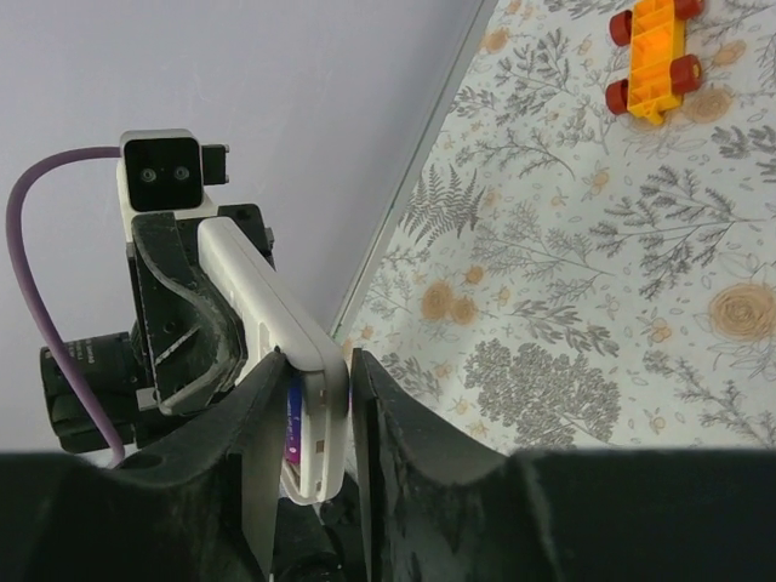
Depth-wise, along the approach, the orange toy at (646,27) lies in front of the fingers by 35 centimeters.
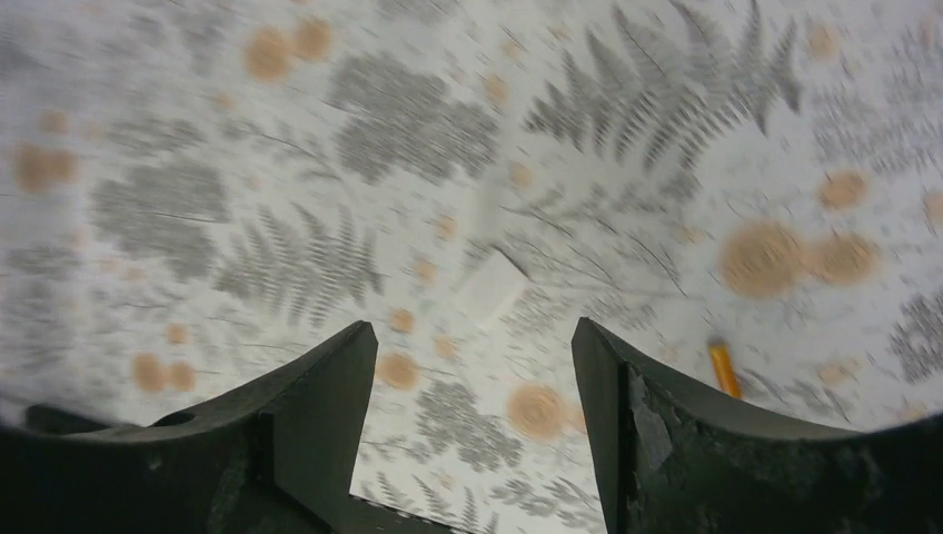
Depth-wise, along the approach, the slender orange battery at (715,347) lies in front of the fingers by 7 centimeters.
